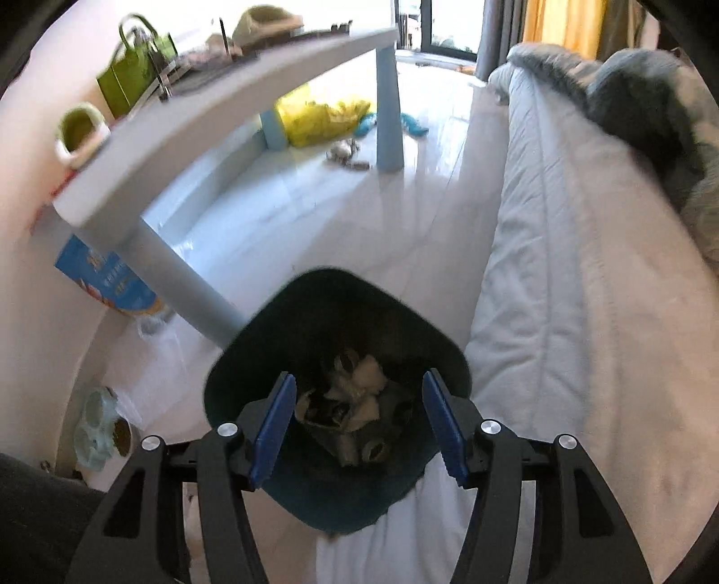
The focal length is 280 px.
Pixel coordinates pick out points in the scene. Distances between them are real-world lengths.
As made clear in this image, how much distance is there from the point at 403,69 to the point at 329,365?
6.057 ft

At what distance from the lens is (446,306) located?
1.862 ft

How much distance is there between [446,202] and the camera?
702mm

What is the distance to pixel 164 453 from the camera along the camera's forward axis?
58 millimetres

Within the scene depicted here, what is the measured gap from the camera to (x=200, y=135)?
198mm

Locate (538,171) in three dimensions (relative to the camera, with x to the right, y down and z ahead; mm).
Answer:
(205, -150, 240)

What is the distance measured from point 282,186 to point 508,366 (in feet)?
2.70

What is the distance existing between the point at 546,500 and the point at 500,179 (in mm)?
914

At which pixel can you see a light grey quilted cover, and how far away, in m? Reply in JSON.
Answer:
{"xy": [584, 269], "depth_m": 0.120}

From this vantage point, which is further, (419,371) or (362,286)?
(419,371)

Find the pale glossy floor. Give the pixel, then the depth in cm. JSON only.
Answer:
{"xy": [315, 215], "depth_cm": 71.6}

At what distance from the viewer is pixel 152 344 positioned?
22.67 inches

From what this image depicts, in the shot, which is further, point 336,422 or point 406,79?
point 406,79

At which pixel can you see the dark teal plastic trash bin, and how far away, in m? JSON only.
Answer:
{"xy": [270, 323], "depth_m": 0.294}

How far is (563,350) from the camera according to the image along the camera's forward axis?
0.12 metres

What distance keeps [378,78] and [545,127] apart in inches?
18.72

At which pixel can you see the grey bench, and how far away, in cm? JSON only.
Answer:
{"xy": [216, 112], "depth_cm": 19.7}

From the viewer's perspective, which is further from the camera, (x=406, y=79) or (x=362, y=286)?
(x=406, y=79)

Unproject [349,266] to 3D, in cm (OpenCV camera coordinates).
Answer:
(-2.2, -8.5, 63.2)

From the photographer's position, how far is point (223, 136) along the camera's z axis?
22.1cm

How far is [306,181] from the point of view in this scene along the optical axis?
30.95 inches
